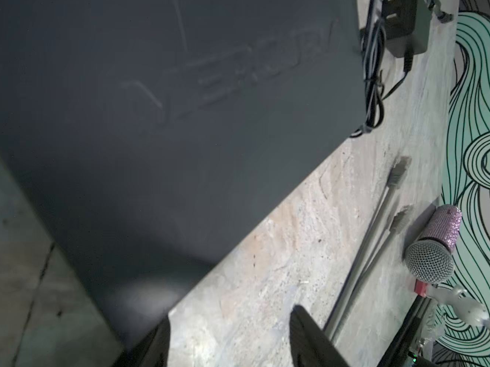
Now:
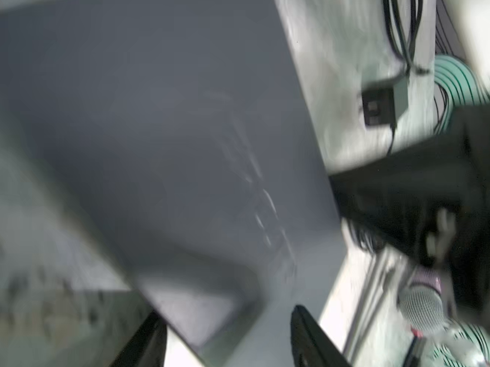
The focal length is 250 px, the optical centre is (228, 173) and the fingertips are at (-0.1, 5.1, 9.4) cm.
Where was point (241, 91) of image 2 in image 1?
out of view
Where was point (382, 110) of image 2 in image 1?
[403, 21]
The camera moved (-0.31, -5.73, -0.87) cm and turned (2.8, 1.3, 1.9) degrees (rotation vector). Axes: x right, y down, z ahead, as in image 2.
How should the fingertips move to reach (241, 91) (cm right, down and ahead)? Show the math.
In image 1: out of view, so can't triangulate
Depth by eye ≈ 9.7 cm
Right of the camera ≈ 0.5 cm
Down from the camera ≈ -3.0 cm
From the fingertips = (right, down, depth) − fingertips = (0.5, -3.0, 9.7) − (-0.1, 5.1, 9.4) = (0.6, -8.1, 0.3) cm
Between the fingers? no
